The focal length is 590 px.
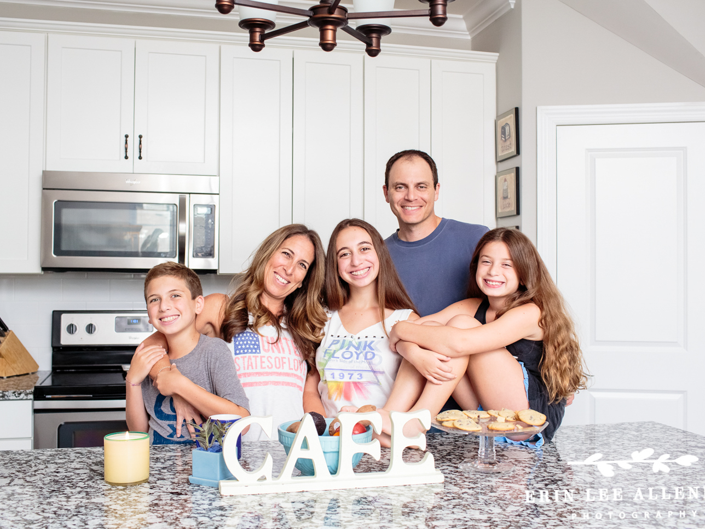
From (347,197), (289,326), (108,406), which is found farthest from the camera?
(347,197)

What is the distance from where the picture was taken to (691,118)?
9.11ft

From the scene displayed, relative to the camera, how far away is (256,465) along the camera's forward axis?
3.70 feet

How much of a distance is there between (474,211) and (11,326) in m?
2.47

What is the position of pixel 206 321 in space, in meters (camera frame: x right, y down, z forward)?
(-0.45, 0.17, 1.81)

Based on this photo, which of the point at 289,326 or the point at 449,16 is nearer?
the point at 289,326

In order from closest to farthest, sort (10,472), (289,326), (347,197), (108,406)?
(10,472)
(289,326)
(108,406)
(347,197)

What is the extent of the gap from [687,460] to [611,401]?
5.75 feet

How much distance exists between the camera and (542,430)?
1396mm

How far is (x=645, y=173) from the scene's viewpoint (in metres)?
2.83

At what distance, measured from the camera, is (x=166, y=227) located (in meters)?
2.79

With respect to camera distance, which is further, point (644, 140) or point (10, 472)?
point (644, 140)

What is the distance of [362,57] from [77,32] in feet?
4.48

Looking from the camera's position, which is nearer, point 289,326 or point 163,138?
point 289,326

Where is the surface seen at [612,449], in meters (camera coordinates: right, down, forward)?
(0.55, 0.39, 1.26)

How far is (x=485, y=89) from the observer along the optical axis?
3141mm

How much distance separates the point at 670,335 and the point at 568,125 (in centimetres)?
110

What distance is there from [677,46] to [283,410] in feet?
7.84

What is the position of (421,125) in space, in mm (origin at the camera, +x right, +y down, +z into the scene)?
(354, -719, 3066)

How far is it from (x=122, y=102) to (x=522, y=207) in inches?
78.4

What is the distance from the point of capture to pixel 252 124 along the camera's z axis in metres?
2.91

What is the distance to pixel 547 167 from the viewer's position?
9.49 ft

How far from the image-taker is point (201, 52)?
286cm
